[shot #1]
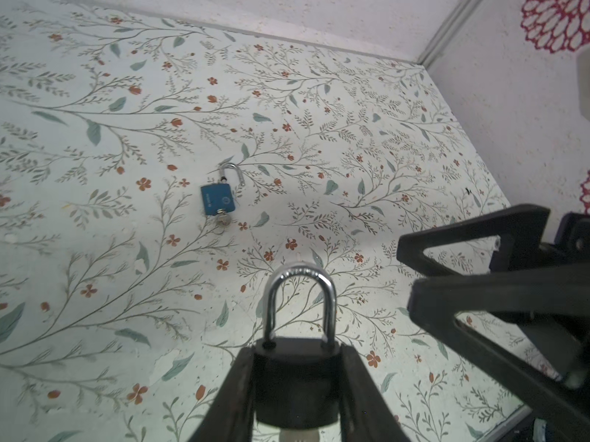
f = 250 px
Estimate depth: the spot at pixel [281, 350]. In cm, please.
About 8.7 cm.
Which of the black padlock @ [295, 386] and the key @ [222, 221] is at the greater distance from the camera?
The key.
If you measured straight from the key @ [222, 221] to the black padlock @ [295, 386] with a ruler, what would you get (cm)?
About 26.0 cm.
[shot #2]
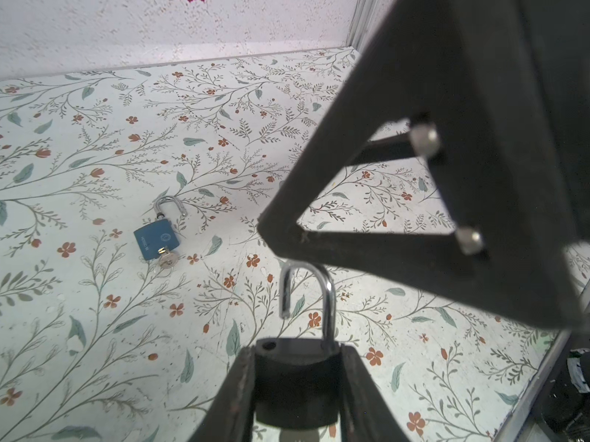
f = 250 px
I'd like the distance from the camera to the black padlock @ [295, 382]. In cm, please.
About 8.3 cm.
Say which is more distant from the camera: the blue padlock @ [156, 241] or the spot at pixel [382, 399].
The blue padlock @ [156, 241].
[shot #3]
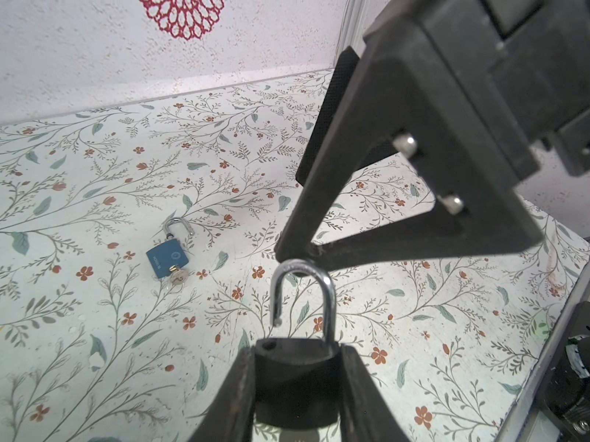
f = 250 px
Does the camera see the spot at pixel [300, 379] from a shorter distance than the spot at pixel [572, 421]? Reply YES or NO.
YES.
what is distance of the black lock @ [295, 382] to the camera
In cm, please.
About 8.7 cm.
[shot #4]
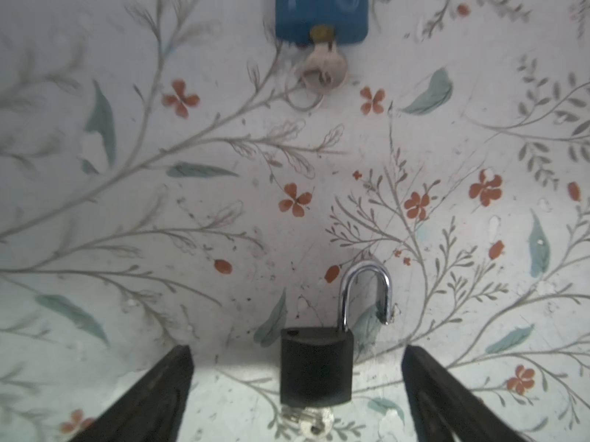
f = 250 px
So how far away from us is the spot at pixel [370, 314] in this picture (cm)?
About 11.8 cm.
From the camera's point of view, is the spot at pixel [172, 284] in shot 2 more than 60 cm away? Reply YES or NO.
NO.
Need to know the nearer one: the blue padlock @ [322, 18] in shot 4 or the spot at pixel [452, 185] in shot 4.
The blue padlock @ [322, 18] in shot 4.
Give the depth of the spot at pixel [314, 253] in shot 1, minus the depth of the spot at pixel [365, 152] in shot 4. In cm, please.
23.2 cm.
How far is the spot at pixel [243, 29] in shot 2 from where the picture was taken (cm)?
About 56.7 cm.
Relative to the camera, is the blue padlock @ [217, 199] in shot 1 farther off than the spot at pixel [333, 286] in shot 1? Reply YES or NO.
YES.
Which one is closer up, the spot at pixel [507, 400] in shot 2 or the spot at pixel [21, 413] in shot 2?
The spot at pixel [21, 413] in shot 2.
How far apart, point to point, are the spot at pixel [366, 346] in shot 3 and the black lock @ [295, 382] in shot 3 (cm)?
About 23.2 cm.
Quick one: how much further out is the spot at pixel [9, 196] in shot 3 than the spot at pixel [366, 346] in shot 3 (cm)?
About 4.7 cm.
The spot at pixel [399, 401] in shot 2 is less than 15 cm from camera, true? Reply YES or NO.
NO.
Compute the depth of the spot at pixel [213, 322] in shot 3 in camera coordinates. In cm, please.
About 27.8 cm.
